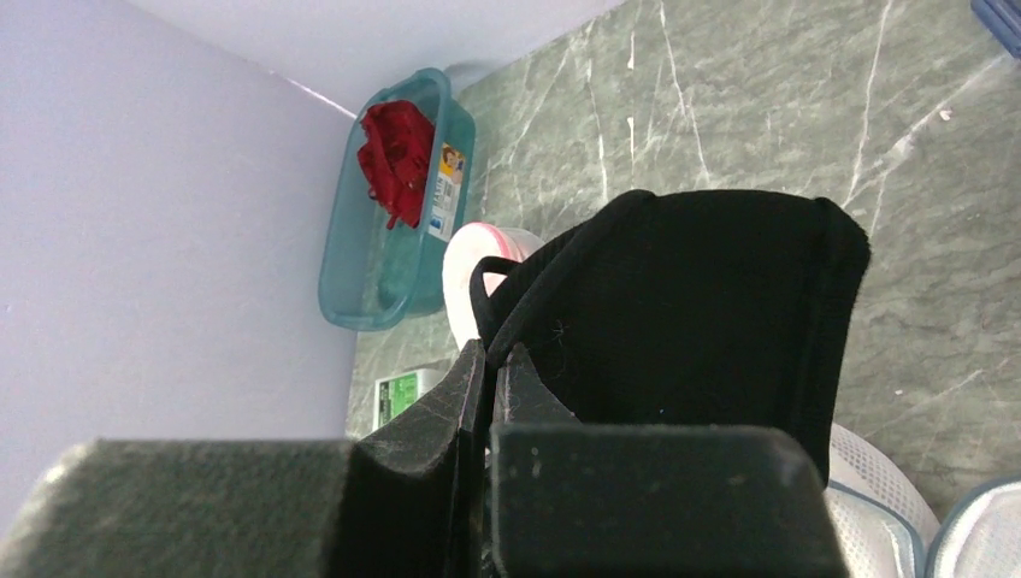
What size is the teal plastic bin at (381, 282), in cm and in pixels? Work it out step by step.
Physical size ≈ 36.2 cm
Edges: (373, 329), (428, 69)
Size in pixels = √((428 − 373)² + (329 − 69)²) = 266 px
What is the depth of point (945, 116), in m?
0.374
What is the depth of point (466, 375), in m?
0.111
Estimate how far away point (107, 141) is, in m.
0.649
